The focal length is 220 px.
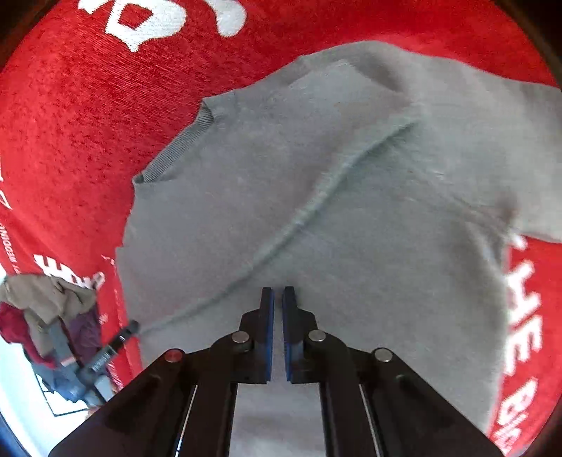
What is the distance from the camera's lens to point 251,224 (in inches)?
5.03

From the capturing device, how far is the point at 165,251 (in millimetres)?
186

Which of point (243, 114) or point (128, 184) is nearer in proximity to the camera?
point (243, 114)

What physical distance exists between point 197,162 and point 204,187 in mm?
31

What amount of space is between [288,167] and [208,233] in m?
0.073

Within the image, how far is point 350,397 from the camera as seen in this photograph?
4.5 centimetres

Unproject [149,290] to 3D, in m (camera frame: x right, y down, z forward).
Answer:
(-0.136, 0.056, 0.198)

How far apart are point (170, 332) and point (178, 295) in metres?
0.039

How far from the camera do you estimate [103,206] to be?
0.802 feet

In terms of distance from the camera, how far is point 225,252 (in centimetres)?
13.7

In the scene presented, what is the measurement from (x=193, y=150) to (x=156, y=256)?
11.0 cm

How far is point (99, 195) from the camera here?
0.726 feet

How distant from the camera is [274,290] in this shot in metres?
0.112

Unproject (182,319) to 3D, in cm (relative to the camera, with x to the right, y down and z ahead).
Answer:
(-7.6, 6.5, 15.5)

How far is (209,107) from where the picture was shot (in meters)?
0.166

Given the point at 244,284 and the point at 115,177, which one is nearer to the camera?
the point at 244,284

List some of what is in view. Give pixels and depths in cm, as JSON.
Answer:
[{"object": "raised ridge", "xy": [298, 221], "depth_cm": 10.9}]

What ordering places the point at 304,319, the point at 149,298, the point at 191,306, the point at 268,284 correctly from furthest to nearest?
the point at 149,298, the point at 191,306, the point at 268,284, the point at 304,319
